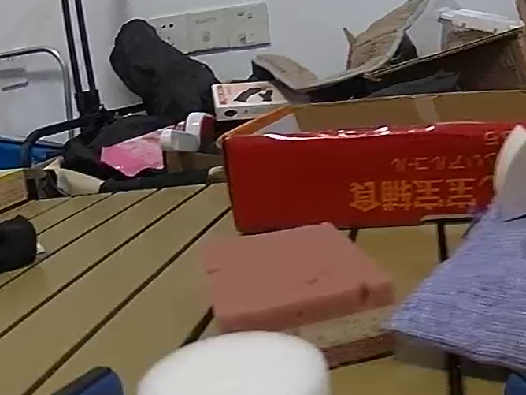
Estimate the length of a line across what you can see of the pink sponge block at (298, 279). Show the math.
Real size: about 7.3 cm
Edges: (207, 291), (383, 269)
Apparent size = sqrt((383 - 207)^2 + (291 - 269)^2) = 177 px
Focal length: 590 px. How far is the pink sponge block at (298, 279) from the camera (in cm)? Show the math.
Depth = focal length * real size / apparent size = 590 * 7.3 / 177 = 24.3 cm
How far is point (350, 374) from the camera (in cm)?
22.5
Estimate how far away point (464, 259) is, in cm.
23.3
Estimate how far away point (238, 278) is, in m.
0.247
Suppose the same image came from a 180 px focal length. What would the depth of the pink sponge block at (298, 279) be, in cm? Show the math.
Depth = focal length * real size / apparent size = 180 * 7.3 / 177 = 7.4 cm
